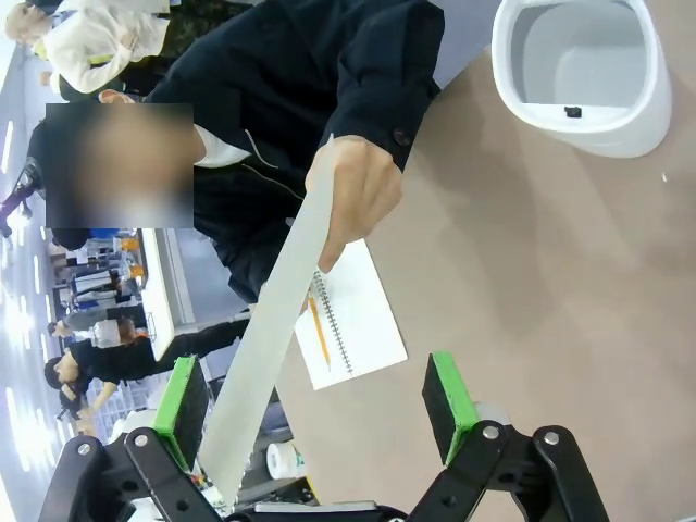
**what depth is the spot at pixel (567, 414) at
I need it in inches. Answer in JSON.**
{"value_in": 15.0}

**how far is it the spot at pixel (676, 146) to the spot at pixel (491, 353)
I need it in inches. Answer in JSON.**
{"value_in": 12.6}

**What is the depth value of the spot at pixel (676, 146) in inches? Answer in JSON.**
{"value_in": 10.3}

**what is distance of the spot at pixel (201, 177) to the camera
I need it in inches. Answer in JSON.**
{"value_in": 26.7}

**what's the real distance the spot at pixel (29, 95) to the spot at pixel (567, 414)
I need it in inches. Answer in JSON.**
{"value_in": 203.5}

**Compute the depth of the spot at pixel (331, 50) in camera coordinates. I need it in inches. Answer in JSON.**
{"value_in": 17.5}

